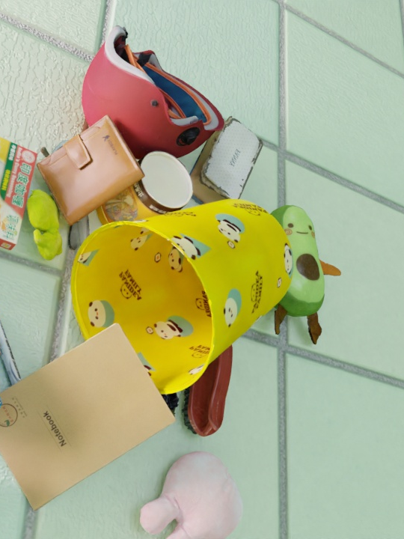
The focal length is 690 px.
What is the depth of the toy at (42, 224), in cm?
96.6
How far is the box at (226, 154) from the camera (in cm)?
118.6
